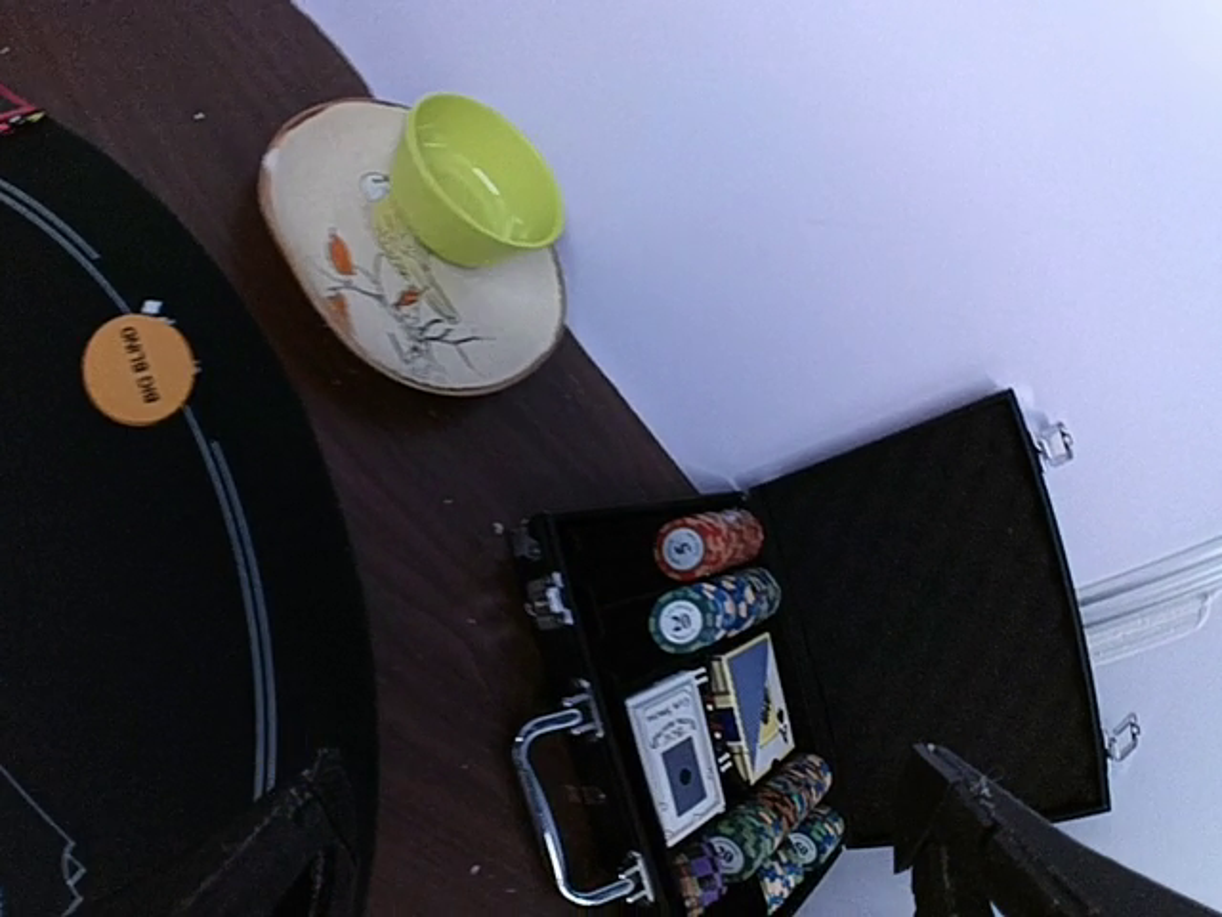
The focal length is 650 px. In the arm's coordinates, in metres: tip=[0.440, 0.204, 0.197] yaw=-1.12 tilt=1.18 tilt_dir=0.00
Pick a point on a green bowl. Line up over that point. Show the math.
Green bowl: pixel (472, 190)
Going straight down, the gripper lands at: (277, 784)
Gap right in the picture ≈ 0.020 m
Gap up in the picture ≈ 0.337 m
Picture right, in the arm's axes = (cos(yaw), sin(yaw)) = (cos(-1.12), sin(-1.12)) = (0.436, -0.900)
Picture up, in the arm's axes = (-sin(yaw), cos(yaw)) = (0.900, 0.436)
Move = gap right × picture right + gap up × picture up = 0.020 × (0.436, -0.900) + 0.337 × (0.900, 0.436) = (0.312, 0.129) m
Goal = tip + move = (0.440, 0.204) + (0.312, 0.129) = (0.752, 0.333) m
Length of the move = √(0.312² + 0.129²) = 0.338 m
Already lined up (within 0.02 m)? 0.338 ≥ 0.02, so no
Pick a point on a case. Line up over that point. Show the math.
Case: pixel (927, 625)
Going straight down, the gripper lands at: (277, 784)
Gap right in the picture ≈ 0.355 m
Gap up in the picture ≈ 0.112 m
Picture right, in the arm's axes = (cos(yaw), sin(yaw)) = (cos(-1.12), sin(-1.12)) = (0.436, -0.900)
Picture up, in the arm's axes = (-sin(yaw), cos(yaw)) = (0.900, 0.436)
Move = gap right × picture right + gap up × picture up = 0.355 × (0.436, -0.900) + 0.112 × (0.900, 0.436) = (0.256, -0.271) m
Goal = tip + move = (0.440, 0.204) + (0.256, -0.271) = (0.696, -0.067) m
Length of the move = √(0.256² + (-0.271)²) = 0.373 m
Already lined up (within 0.02 m)? 0.373 ≥ 0.02, so no
